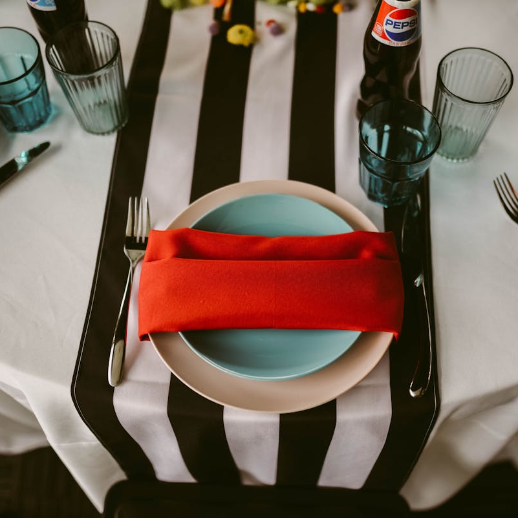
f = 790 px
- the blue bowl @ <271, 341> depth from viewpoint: 81cm.
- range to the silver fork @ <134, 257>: 88cm.
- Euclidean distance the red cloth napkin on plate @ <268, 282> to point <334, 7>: 49cm.
